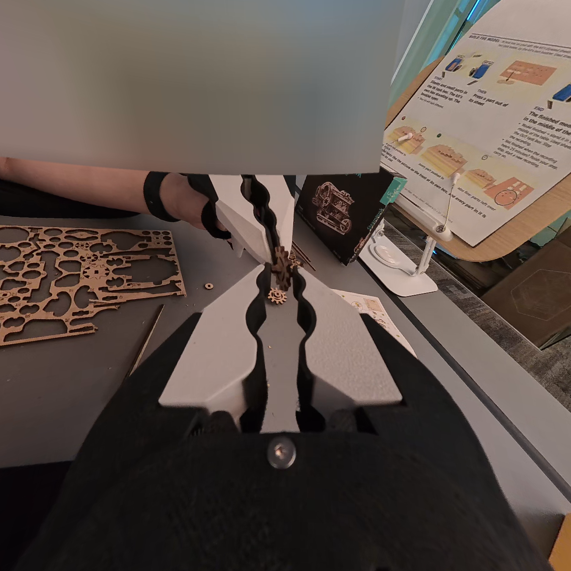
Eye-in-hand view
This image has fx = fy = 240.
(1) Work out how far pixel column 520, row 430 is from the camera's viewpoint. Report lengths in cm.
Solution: 31.9 cm.
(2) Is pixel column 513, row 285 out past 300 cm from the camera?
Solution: no
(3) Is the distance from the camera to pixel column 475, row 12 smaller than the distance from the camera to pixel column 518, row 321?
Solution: no
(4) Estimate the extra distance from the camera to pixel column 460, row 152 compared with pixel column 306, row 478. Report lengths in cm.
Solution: Around 32.5 cm deeper.
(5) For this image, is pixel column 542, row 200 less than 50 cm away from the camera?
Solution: yes
